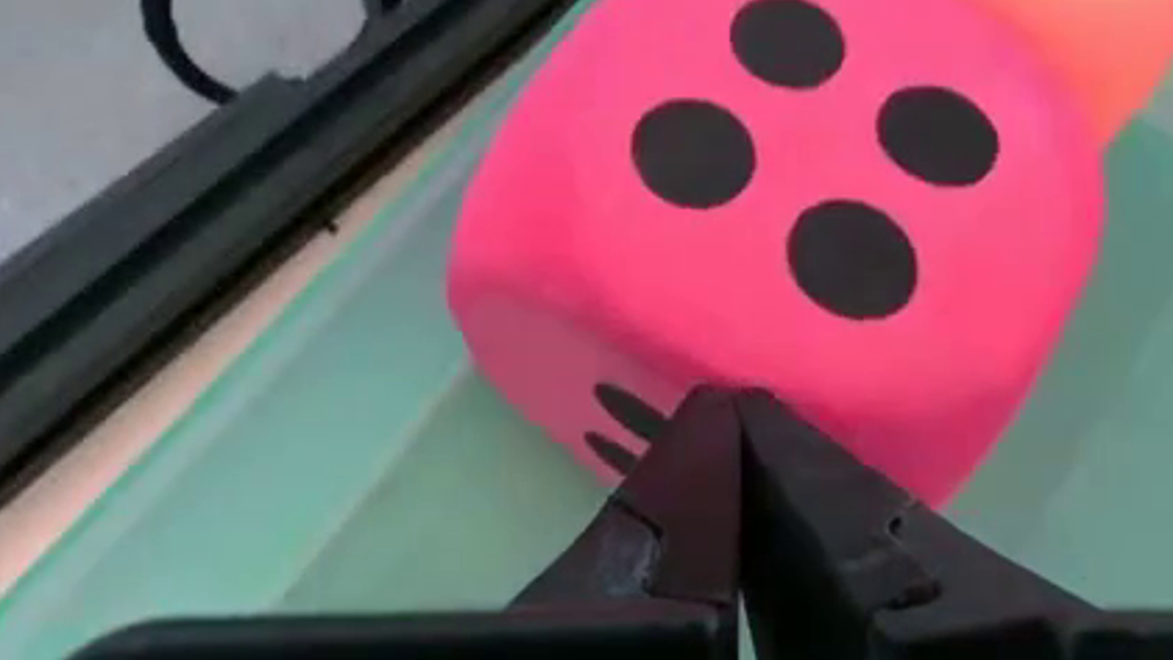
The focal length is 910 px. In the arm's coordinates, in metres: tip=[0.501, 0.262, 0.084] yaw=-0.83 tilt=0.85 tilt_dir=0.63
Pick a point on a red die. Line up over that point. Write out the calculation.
Red die: at (781, 210)
Spot straight below the gripper: (731, 421)
Error right in the image ≈ 0.004 m
Error up in the image ≈ 0.022 m
Image right, in the arm's axes = (cos(yaw), sin(yaw)) = (cos(-0.83), sin(-0.83)) = (0.675, -0.738)
Image up, in the arm's axes = (-sin(yaw), cos(yaw)) = (0.738, 0.675)
Move = error right * image right + error up * image up = 0.004 * (0.675, -0.738) + 0.022 * (0.738, 0.675) = (0.019, 0.012) m
New position = tip + move = (0.501, 0.262) + (0.019, 0.012) = (0.520, 0.274) m
Distance to move = sqrt(0.019^2 + 0.012^2) = 0.022 m
Already lined up (within 0.02 m)? 0.022 >= 0.02, so no
